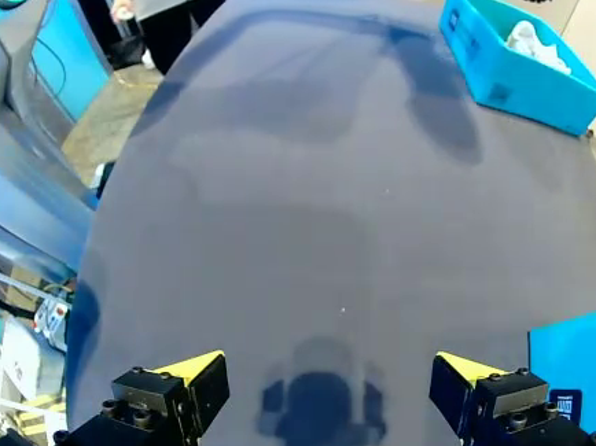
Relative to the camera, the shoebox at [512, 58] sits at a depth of 0.322m.
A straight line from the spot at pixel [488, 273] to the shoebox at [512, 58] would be 0.365m long.
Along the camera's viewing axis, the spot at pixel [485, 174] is 0.364m out.
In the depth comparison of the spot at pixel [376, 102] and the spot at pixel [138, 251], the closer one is the spot at pixel [138, 251].
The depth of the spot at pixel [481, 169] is 0.369m.
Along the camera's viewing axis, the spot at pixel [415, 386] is 0.255m out.
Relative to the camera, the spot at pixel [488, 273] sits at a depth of 0.300m.
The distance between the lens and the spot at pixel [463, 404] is 0.066m.
